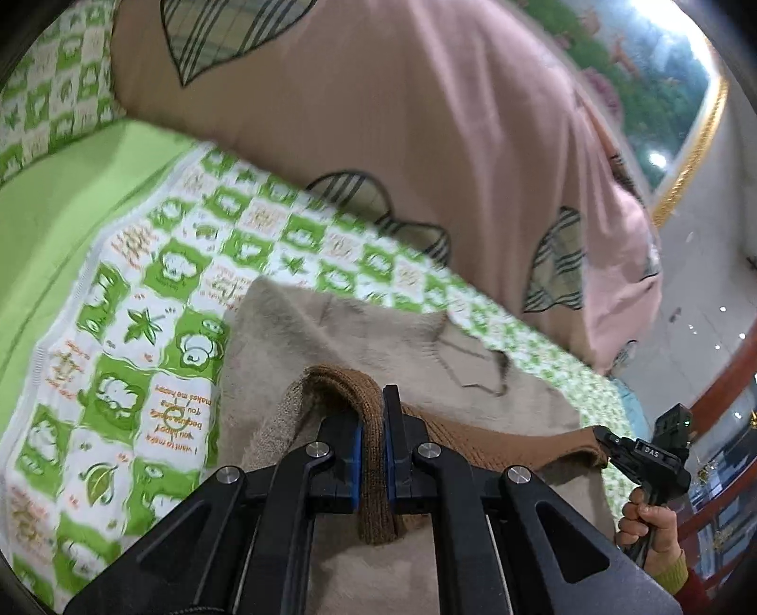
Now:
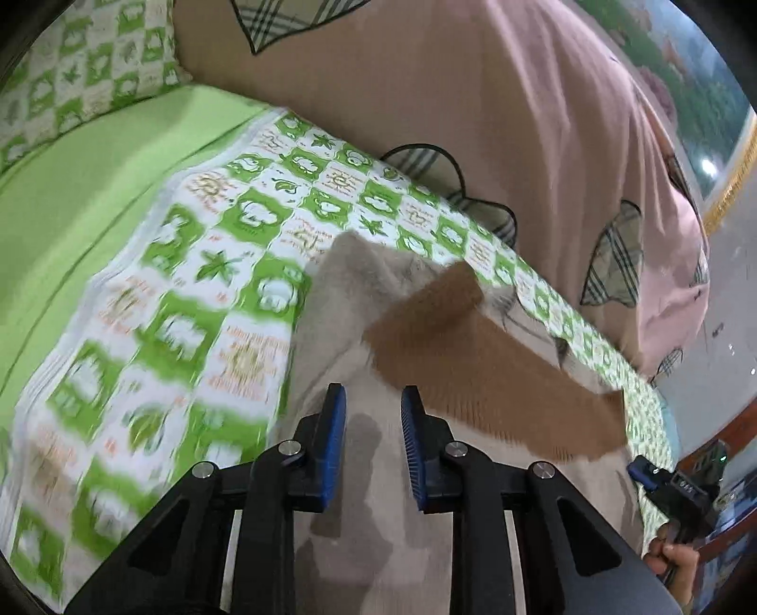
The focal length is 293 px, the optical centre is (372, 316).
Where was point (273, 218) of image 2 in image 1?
[193, 269]
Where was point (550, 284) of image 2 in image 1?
[489, 296]
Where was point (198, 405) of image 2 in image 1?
[139, 459]
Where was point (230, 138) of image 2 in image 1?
[155, 182]
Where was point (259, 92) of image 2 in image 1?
[188, 125]
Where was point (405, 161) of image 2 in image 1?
[331, 188]
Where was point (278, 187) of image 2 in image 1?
[199, 234]
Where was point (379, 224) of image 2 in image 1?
[300, 260]
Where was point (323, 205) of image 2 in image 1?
[243, 248]
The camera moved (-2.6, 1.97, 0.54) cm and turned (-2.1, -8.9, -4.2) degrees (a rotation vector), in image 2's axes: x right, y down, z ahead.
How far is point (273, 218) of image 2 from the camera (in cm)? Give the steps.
Same point in image 1: (193, 269)
Lens distortion: too large to triangulate
Estimated depth ~ 18.7 cm
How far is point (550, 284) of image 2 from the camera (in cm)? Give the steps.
Same point in image 1: (489, 296)
Lens distortion: too large to triangulate
Estimated depth ~ 38.9 cm
